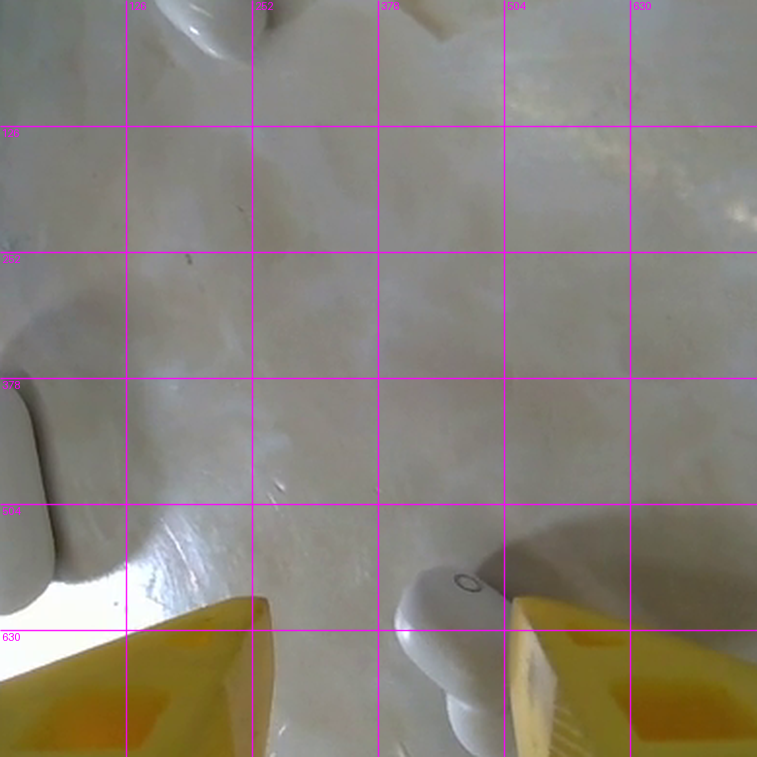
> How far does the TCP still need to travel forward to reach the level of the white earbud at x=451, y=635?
1.1 centimetres
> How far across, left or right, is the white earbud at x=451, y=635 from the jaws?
right by 0.9 centimetres
